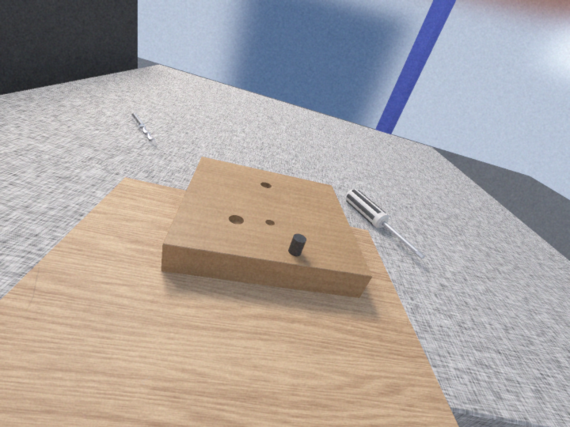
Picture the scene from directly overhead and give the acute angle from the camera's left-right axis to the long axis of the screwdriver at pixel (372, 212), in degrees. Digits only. 62
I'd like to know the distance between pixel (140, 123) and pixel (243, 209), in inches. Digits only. 11.5
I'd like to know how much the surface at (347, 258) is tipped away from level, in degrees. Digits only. 0
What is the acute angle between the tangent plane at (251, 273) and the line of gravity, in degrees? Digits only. 0
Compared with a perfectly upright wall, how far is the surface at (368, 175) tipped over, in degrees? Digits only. 90
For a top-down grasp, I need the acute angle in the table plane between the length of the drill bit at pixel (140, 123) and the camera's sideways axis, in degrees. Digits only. 53
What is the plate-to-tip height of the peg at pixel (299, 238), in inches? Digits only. 0.7
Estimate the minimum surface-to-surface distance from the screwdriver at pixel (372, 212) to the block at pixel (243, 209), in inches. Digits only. 1.5
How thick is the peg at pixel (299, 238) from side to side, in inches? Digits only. 0.5
